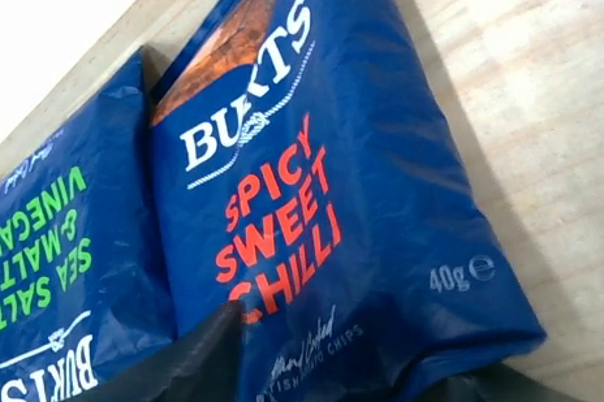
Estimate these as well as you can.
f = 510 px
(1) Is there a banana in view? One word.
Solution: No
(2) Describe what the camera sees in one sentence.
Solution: Two blue Burts chip bags, one spicy sweet chilli and one sea salt & malt vinegar, lie side by side on a pale wooden surface, with dark blurry shapes at the bottom edge.
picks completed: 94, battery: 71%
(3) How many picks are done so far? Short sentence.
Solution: 94 picks have been completed.
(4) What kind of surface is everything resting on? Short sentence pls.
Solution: It's a light-coloured wooden surface with visible grain.
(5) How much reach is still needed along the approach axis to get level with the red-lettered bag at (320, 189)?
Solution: 0.017 m.
